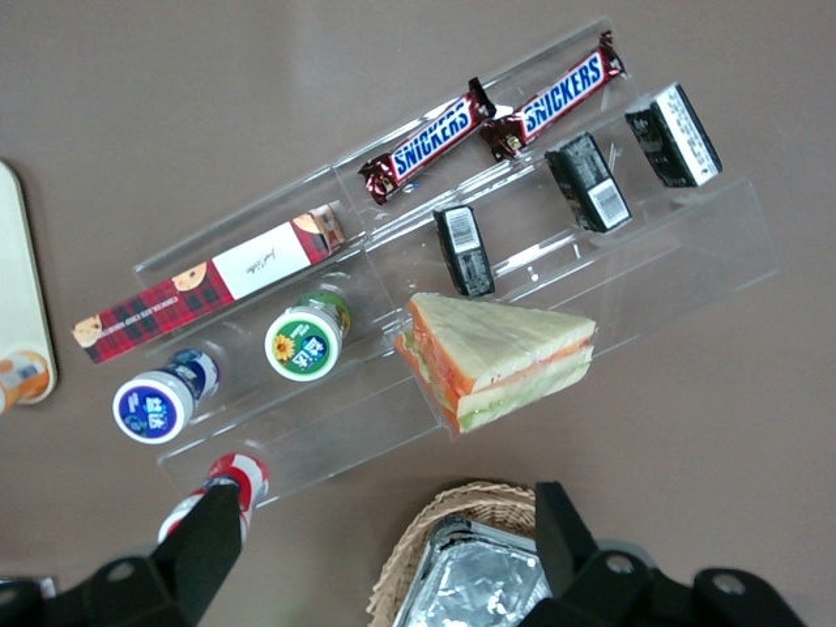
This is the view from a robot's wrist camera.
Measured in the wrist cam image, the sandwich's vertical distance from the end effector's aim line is 0.7 centimeters up.
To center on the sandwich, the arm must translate right.
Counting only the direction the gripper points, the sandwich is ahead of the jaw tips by 15.0 centimeters.
